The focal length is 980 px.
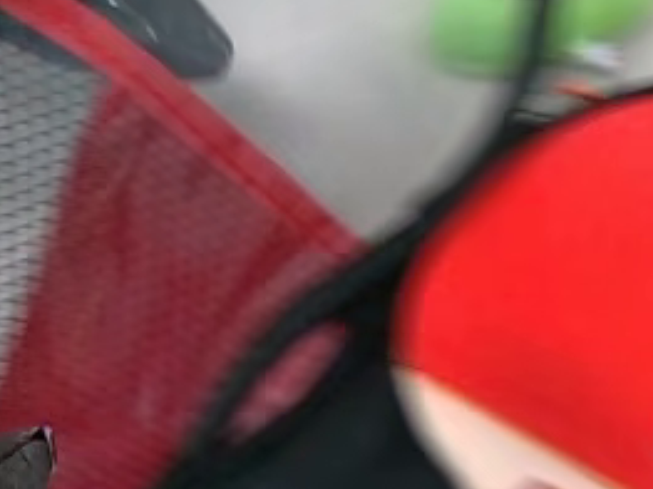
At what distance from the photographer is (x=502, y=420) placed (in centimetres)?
23.9

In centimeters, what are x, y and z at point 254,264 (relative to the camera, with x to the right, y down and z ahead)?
(-1.9, 0.6, 26.2)

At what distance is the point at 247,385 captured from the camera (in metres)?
0.245

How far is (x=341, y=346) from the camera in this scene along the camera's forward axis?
0.828 feet

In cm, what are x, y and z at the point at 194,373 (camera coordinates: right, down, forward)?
(-3.5, 3.4, 25.5)

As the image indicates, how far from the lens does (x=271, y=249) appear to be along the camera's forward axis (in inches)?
10.40

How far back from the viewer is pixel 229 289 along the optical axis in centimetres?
26.0

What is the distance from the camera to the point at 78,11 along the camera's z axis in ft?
0.739

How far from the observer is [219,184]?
0.252 metres

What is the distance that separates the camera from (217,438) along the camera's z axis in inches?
9.40

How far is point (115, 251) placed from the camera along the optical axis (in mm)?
243

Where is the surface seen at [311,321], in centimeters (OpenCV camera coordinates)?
(-0.4, 2.0, 25.3)
